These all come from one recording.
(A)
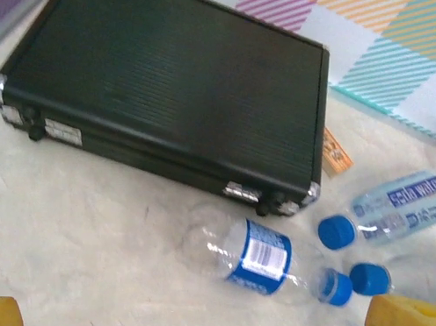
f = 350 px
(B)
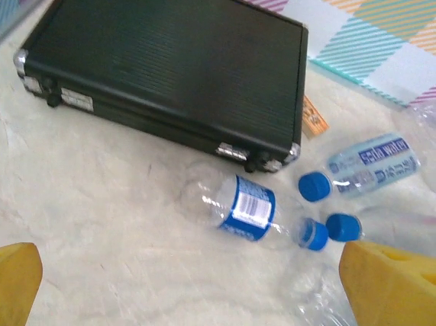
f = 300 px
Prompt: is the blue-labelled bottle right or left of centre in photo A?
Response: Right

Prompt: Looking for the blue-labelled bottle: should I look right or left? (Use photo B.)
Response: Right

